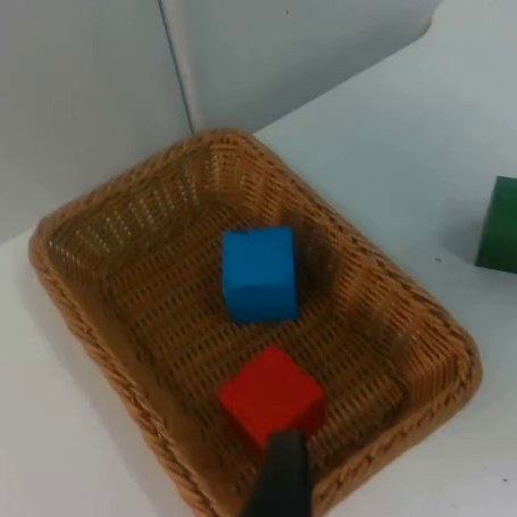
Give me the depth of the red cube at 272,397. [millimetres] Digits only.
Answer: 426
Which is nearest the camera out of the blue cube at 259,269 and the basket at 125,258?
Answer: blue cube
Is the red cube at 272,397's width bigger than 130 mm?
Answer: no
